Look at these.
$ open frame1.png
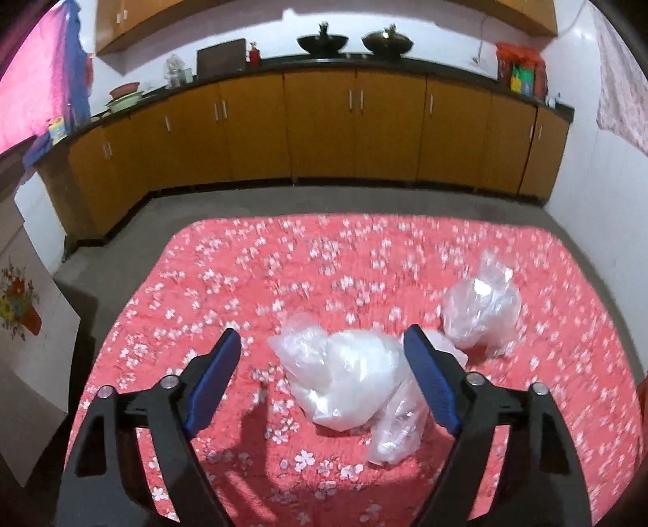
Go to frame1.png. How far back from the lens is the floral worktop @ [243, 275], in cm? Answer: Around 22.3 centimetres
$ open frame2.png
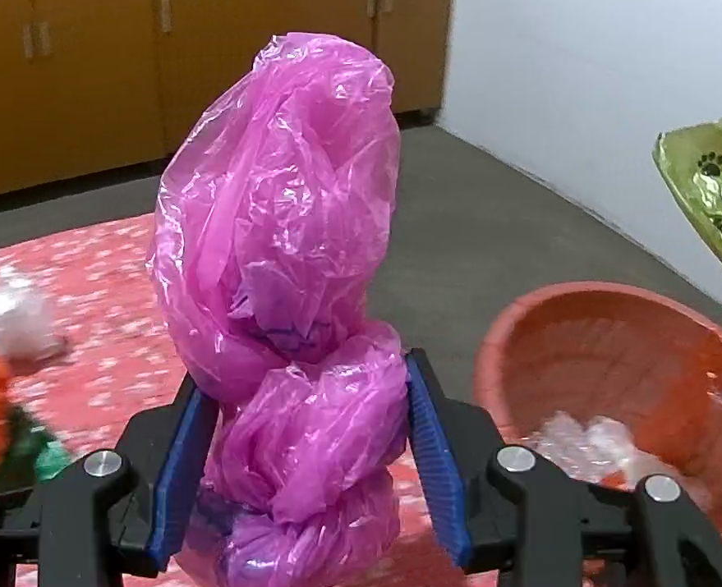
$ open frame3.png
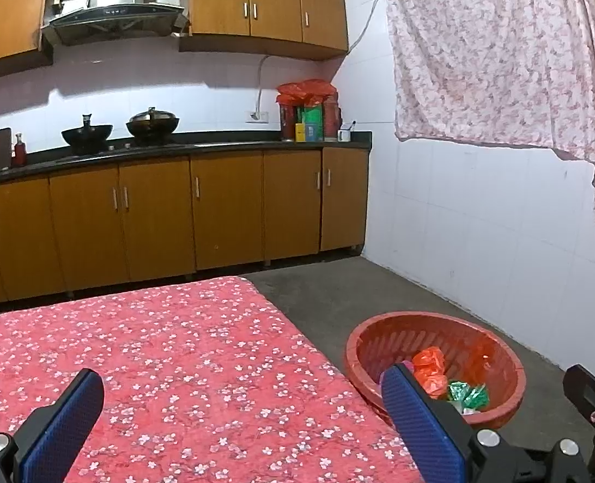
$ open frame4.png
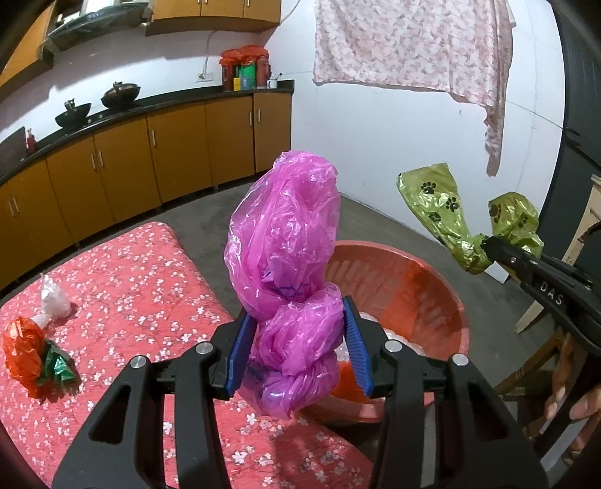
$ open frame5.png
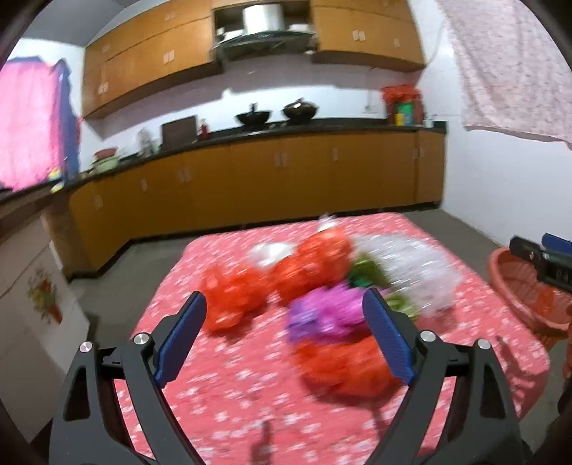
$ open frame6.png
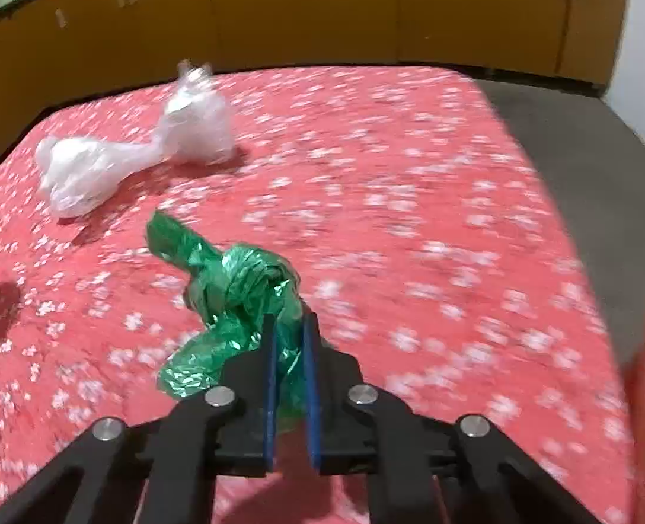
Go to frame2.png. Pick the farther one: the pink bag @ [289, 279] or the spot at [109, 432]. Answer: The spot at [109, 432]
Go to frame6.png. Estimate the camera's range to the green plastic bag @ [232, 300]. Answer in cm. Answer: Around 12.5 centimetres
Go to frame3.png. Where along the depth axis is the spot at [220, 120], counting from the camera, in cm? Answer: Around 222.8 centimetres
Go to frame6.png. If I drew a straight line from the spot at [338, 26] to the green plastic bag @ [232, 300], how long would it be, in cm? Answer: Around 150.2 centimetres
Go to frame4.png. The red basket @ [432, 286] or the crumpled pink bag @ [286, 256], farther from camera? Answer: The red basket
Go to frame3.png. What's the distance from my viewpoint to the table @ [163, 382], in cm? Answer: Around 35.9 centimetres
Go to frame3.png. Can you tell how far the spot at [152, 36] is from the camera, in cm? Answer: Around 182.3 centimetres
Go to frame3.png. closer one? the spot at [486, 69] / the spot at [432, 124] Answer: The spot at [486, 69]
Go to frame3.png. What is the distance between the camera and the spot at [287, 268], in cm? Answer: Around 212.7 centimetres
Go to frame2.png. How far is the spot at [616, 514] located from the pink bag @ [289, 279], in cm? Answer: Around 7.1 centimetres
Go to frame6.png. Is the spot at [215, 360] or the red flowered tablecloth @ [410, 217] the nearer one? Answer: The spot at [215, 360]
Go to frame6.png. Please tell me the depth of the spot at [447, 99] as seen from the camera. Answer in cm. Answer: Around 29.3 centimetres
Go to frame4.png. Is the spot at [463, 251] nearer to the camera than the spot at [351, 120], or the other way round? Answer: The spot at [463, 251]
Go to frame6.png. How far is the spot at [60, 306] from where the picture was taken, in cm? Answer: Around 17.4 centimetres
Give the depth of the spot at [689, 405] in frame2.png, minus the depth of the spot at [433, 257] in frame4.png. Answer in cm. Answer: -73.4 centimetres
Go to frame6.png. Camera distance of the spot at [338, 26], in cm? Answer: Around 126.7 centimetres
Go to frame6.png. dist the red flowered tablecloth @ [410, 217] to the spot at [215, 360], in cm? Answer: Around 13.6 centimetres
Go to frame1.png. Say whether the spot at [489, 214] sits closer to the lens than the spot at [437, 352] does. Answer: No
